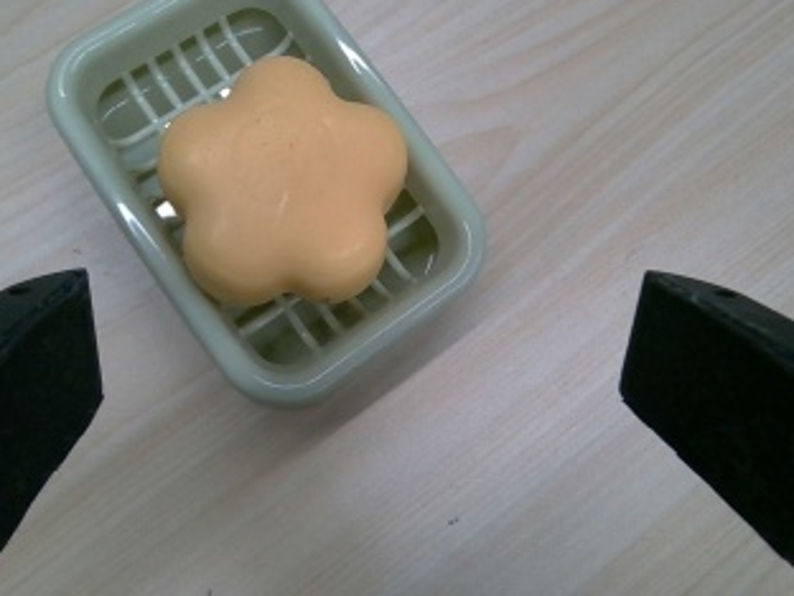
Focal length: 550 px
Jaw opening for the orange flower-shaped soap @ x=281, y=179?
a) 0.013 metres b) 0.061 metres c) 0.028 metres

b

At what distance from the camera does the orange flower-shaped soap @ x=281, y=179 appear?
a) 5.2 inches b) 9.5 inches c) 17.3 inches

a

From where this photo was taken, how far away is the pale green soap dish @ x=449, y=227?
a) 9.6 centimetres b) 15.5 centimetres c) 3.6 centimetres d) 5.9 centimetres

b

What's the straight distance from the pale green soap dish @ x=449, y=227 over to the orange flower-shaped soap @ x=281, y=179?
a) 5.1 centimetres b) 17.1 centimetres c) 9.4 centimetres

a

